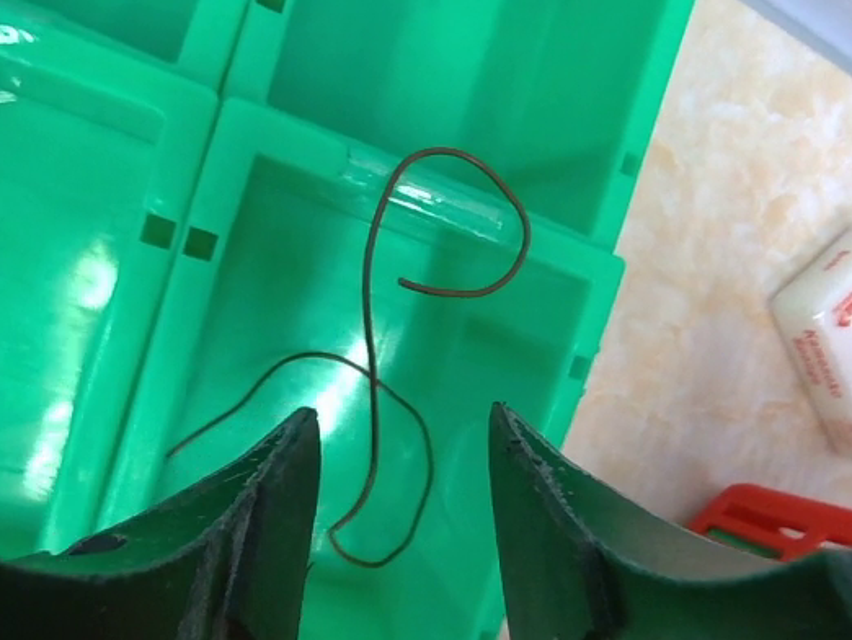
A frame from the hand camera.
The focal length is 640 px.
Q: What is the remaining forward travel for the fingers to reach the green tray at column 53, row 151 (metres)? Answer in JSON.
A: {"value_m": 0.096}
Q: Left/right offset of the green tray at column 53, row 151 with respect to the end effector (metres)? Answer in JSON. Positive means right.
A: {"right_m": -0.114}
